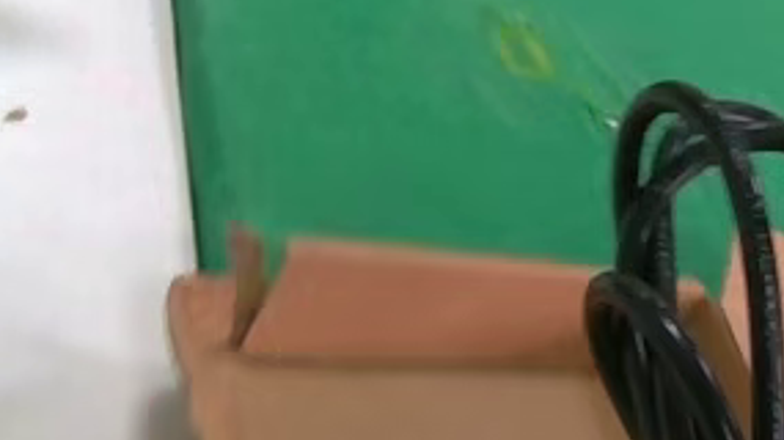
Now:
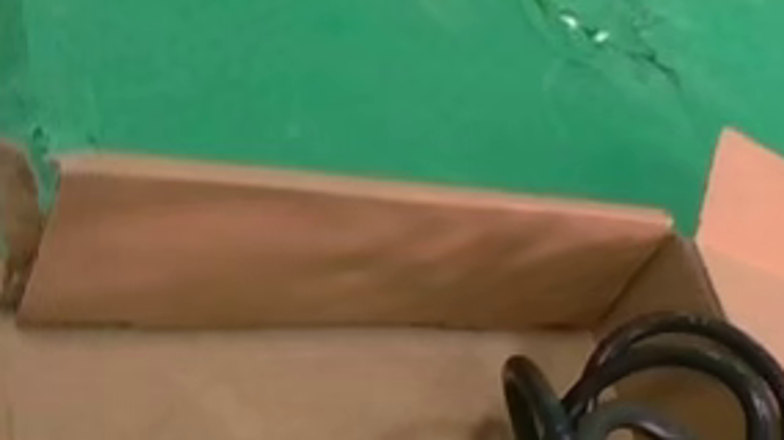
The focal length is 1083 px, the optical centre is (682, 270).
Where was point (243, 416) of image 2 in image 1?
[392, 432]
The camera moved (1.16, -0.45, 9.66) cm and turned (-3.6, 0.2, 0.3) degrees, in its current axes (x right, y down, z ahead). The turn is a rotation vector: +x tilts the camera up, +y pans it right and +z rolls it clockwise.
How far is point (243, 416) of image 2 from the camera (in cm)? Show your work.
In image 1: (392, 432)
Lens distortion: small
Without the rotation = (392, 432) rotated by (3.6, -0.2, -0.3) degrees = (391, 365)
Parallax in x = 391 - 243 = 148 px
Pixels from centre = 391 - 682 = -291 px
Depth = (focal length * move right - pixels from centre * move ahead) / parallax = (1083 * 1.16 - (-291) * 9.66) / 148 = (1256.28 - (-2811.06)) / 148 = 4067.34 / 148 = 27.5 cm
